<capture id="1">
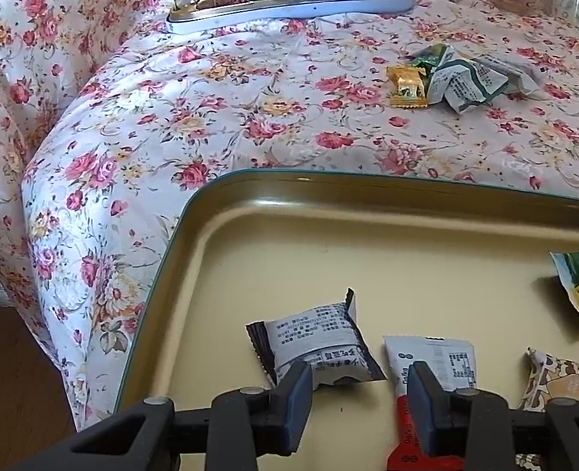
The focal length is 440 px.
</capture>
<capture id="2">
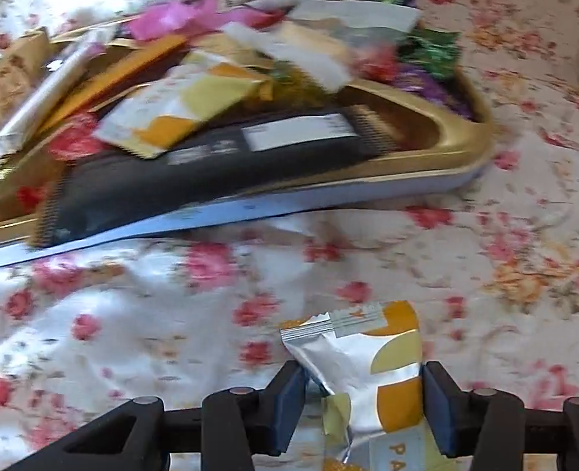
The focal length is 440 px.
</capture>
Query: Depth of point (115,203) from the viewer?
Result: 15.4 cm
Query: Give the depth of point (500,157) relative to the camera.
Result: 22.1 cm
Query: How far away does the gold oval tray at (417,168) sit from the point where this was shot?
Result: 18.8 cm
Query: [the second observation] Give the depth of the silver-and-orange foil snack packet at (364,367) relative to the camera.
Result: 12.0 cm
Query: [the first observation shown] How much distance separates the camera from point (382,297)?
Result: 24.0 cm
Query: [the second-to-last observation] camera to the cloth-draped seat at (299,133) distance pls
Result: 32.0 cm
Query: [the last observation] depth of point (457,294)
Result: 18.3 cm
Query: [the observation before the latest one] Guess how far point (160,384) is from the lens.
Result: 21.0 cm
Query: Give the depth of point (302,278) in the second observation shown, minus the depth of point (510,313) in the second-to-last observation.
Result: -3.5 cm
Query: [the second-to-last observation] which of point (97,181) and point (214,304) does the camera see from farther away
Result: point (97,181)
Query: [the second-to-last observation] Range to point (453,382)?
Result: 19.5 cm
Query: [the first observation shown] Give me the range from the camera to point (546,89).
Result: 35.3 cm
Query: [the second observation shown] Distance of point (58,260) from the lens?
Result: 19.7 cm
